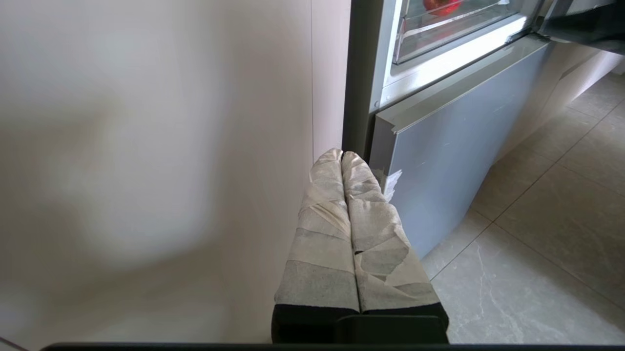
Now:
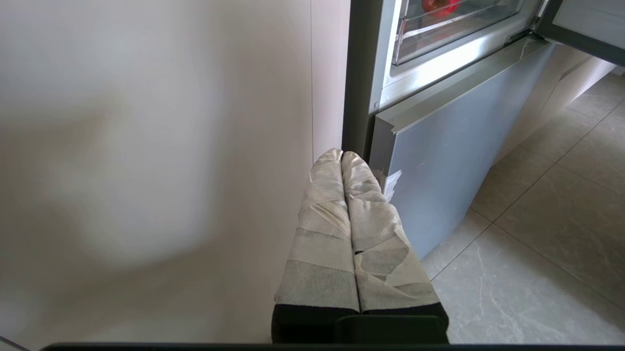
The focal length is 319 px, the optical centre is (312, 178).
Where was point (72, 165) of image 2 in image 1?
[71, 164]
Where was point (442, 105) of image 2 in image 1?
[443, 104]
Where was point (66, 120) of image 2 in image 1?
[64, 119]
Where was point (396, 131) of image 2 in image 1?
[397, 131]
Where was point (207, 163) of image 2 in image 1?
[206, 162]
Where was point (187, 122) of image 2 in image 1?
[186, 121]
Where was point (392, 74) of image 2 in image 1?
[393, 73]
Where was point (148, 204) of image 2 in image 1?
[147, 204]
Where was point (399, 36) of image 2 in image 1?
[400, 35]
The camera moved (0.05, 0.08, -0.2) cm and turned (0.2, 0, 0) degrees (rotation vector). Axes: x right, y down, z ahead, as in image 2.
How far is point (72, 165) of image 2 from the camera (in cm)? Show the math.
Same point in image 1: (71, 164)
Lens distortion: small
With the camera's turn undone = (71, 164) rotated by (-0.2, 0, 0) degrees = (71, 165)
Disparity in x = 71 - 72 = -1 px, too small to triangulate
Estimated depth: about 29.5 cm
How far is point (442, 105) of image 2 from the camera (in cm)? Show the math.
Same point in image 1: (443, 104)
Lens distortion: small
With the camera's turn undone = (443, 104) rotated by (-0.2, 0, 0) degrees = (443, 105)
Disparity in x = 443 - 442 = 1 px, too small to triangulate
Estimated depth: about 56.5 cm
